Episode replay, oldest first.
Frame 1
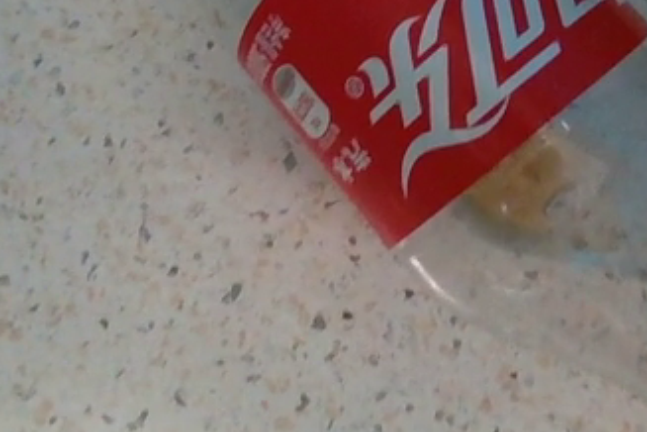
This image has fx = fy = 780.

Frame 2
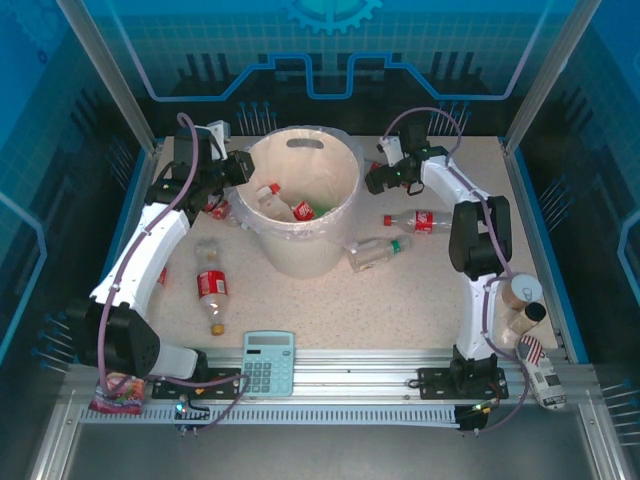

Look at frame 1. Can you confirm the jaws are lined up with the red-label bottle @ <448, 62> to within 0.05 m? yes
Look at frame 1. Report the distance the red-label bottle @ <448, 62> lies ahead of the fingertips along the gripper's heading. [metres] 0.044 m
